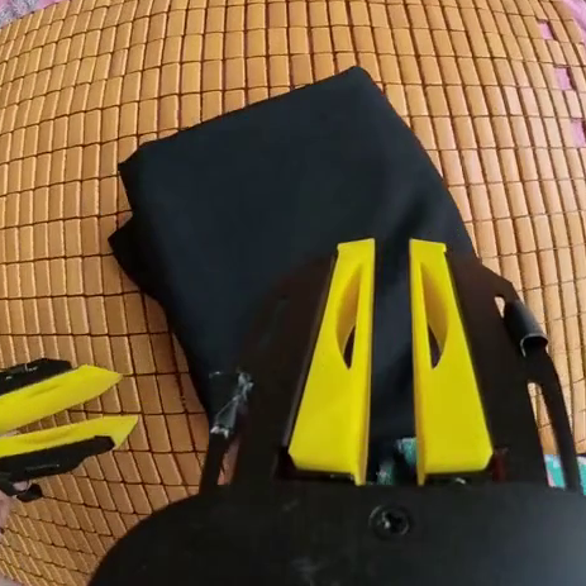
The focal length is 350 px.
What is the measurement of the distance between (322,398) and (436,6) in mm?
437

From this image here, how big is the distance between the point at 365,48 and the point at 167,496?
508mm

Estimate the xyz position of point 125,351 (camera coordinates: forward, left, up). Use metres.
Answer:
(0.341, 0.167, -0.059)

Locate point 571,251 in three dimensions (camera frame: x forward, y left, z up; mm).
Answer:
(293, -291, 38)

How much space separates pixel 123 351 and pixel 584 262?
488mm

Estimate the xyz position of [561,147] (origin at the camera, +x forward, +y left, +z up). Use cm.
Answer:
(29.0, -29.0, 15.8)

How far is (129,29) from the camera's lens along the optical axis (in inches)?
13.01

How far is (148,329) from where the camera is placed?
33.7 cm

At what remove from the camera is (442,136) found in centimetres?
30.4

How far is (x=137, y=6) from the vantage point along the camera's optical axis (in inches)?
12.95

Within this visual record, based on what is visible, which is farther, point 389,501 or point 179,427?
point 179,427

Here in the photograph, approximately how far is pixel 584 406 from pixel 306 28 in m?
0.522

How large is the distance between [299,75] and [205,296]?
0.229 meters

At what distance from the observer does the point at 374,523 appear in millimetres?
48

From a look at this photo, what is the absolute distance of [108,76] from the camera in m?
0.333

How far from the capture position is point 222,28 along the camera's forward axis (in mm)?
320

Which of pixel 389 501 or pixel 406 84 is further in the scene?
pixel 406 84

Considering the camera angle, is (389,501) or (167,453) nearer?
(389,501)

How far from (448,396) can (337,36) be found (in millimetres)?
377

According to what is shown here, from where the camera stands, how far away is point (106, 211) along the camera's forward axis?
33.8cm

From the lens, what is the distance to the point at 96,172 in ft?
1.108
